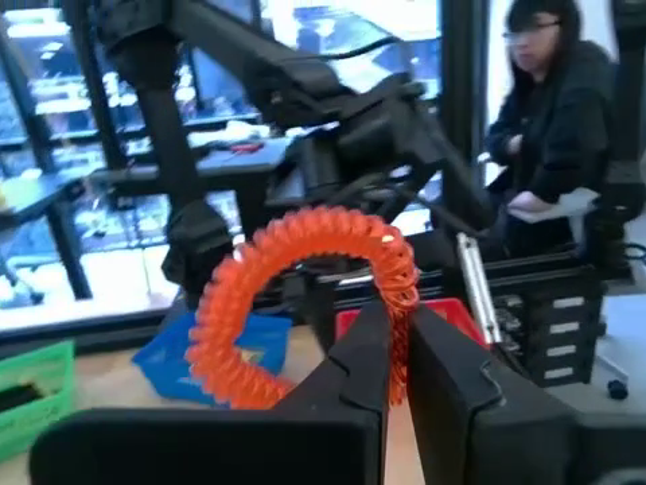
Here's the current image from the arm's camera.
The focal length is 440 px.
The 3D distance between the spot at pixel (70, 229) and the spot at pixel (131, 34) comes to 72.0 inches.
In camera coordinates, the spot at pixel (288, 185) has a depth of 42.6 inches.
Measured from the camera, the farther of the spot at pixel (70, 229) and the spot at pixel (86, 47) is the spot at pixel (70, 229).
